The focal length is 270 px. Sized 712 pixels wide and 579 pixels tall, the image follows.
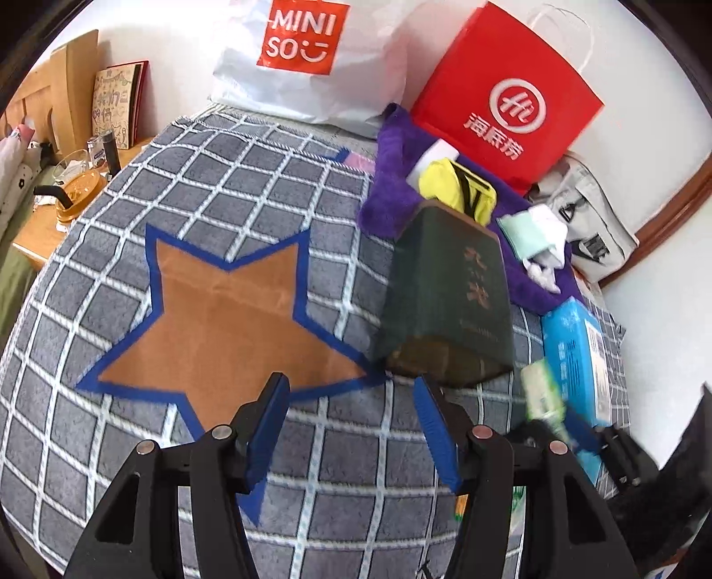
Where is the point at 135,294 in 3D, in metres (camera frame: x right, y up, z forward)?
(-0.141, 0.010, 0.138)

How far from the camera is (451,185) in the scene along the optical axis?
0.739ft

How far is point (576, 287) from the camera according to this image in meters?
0.318

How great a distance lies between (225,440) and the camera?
0.070 meters

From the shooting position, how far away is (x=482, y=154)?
331 millimetres

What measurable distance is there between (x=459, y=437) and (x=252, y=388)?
11.6cm

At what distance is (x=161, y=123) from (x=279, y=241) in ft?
1.906

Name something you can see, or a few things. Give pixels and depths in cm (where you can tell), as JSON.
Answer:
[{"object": "dark green box", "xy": [449, 303], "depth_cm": 14.7}, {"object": "glass teapot", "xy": [76, 187]}, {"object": "white Miniso bag", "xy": [312, 58]}]

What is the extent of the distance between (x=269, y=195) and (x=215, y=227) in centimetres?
5.9

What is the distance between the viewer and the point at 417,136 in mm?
314

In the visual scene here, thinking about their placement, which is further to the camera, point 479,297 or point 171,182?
point 171,182

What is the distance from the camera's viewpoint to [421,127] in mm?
323

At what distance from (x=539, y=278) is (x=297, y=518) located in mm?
356

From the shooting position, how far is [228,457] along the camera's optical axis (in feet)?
0.219

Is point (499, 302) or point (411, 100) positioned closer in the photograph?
point (499, 302)

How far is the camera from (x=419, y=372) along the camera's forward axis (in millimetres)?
178

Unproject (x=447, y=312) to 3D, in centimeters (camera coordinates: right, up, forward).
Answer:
(5.3, -0.2, 14.4)

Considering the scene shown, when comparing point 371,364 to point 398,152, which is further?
point 398,152
